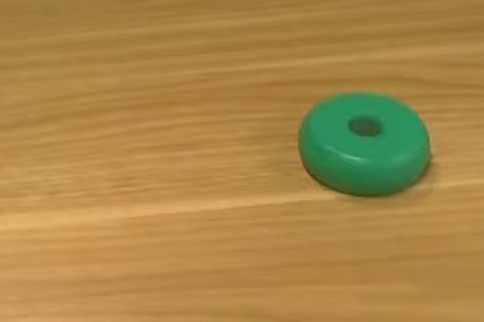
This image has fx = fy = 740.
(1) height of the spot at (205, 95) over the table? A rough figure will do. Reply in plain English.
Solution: The spot at (205, 95) is 0 inches above the table.
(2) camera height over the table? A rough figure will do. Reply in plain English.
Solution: The lens's height over the table is 8 inches.
